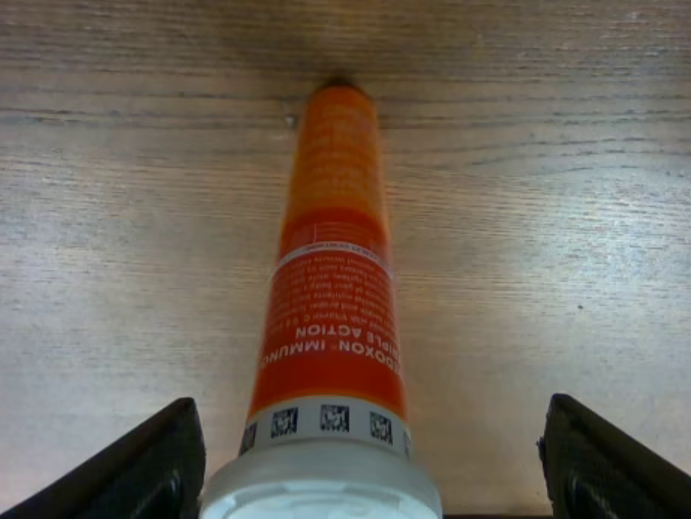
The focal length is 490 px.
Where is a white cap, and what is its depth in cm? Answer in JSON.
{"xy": [324, 479], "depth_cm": 6.1}
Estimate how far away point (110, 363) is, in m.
0.257
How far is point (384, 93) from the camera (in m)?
0.170
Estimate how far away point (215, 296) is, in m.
0.228
